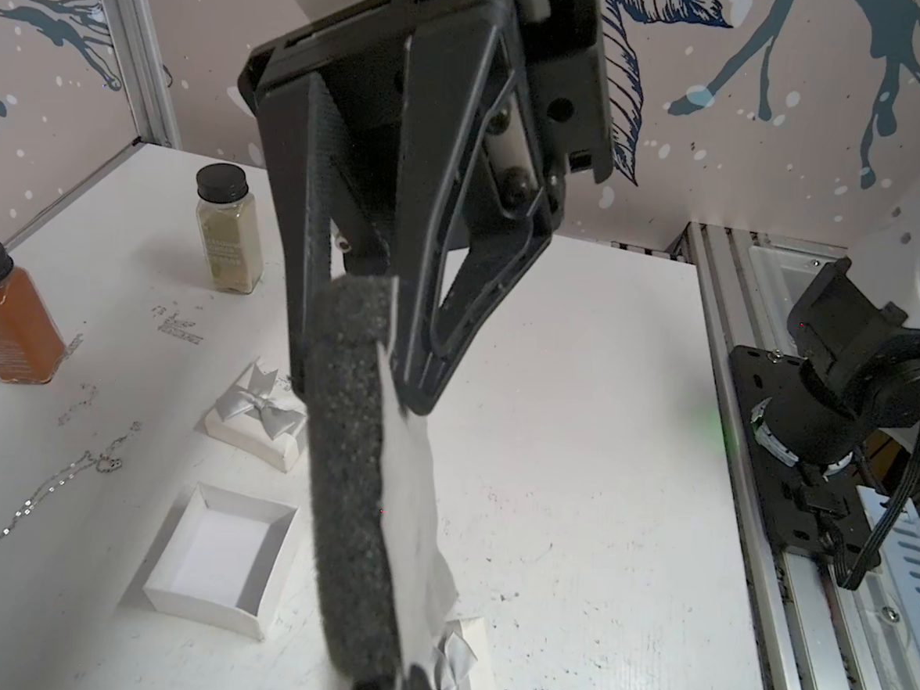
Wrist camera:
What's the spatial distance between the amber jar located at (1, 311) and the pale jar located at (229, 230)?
183 mm.
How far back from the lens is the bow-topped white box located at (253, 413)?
405 mm.
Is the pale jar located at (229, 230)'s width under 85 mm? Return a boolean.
True
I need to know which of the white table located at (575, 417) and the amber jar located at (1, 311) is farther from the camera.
The white table.
